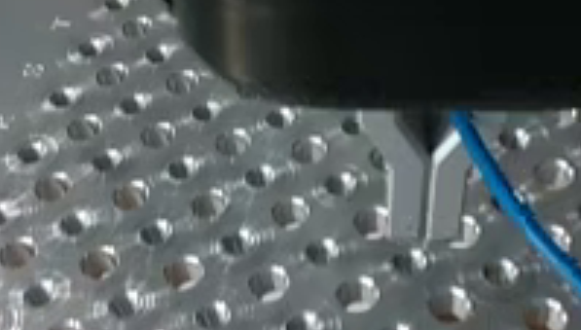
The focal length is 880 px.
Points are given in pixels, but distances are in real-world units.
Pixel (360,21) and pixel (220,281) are 0.13 metres apart.
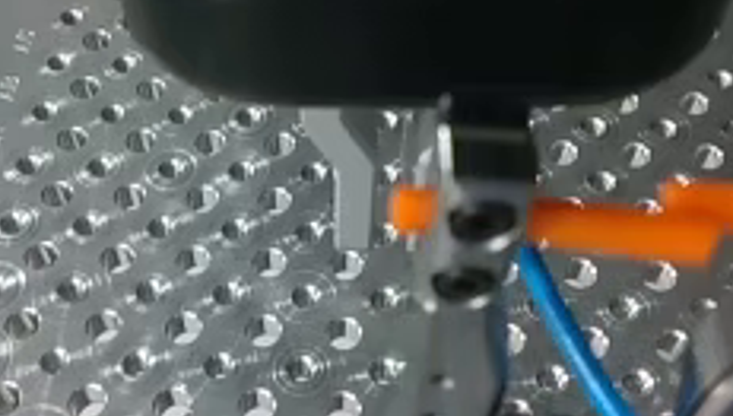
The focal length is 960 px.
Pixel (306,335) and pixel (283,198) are 0.04 metres apart.
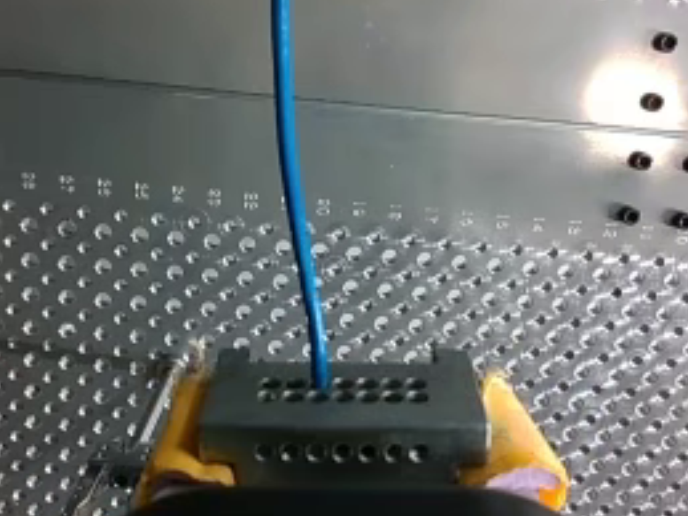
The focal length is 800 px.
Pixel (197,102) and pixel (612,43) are 0.22 metres apart.
